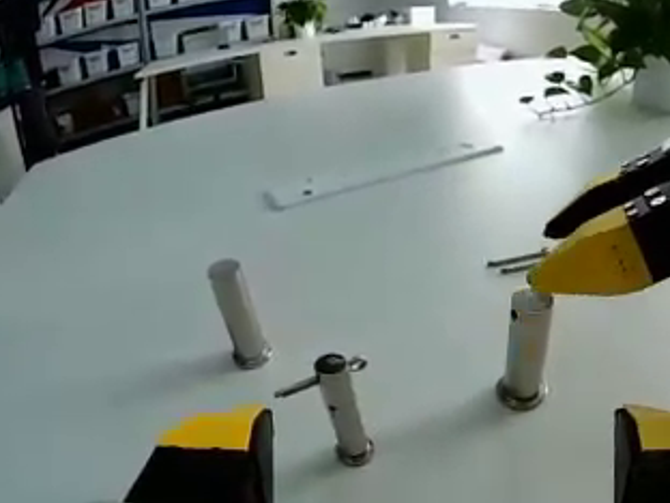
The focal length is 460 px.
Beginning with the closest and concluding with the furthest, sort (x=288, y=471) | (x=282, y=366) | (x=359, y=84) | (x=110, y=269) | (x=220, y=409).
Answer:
(x=288, y=471) → (x=220, y=409) → (x=282, y=366) → (x=110, y=269) → (x=359, y=84)

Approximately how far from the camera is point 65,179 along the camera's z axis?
2.298 ft

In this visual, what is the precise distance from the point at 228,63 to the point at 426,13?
185.5 cm

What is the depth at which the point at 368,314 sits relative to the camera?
301 millimetres

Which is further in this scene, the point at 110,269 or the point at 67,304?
the point at 110,269

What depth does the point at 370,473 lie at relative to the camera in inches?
7.77

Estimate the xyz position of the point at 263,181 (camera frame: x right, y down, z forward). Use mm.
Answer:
(-88, -82, 543)

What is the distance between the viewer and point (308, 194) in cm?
48.1

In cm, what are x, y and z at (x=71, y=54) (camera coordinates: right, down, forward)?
(-312.3, -206.6, 421.1)

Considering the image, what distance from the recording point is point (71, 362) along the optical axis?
292mm

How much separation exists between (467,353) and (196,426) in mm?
192

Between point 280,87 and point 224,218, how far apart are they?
2.587 m

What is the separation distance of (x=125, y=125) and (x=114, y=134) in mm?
157

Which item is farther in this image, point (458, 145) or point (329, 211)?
point (458, 145)

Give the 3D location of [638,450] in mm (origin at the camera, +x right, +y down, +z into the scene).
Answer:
(63, 46, 76)

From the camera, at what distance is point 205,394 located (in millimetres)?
256

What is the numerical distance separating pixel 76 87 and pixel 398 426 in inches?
214.99

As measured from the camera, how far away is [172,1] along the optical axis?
435.1 cm

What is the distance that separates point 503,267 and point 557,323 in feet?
0.235

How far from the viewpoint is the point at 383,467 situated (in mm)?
199

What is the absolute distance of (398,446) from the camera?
0.685 ft

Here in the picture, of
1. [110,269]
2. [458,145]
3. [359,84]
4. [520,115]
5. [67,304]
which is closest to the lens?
[67,304]

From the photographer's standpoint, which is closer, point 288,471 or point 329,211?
point 288,471
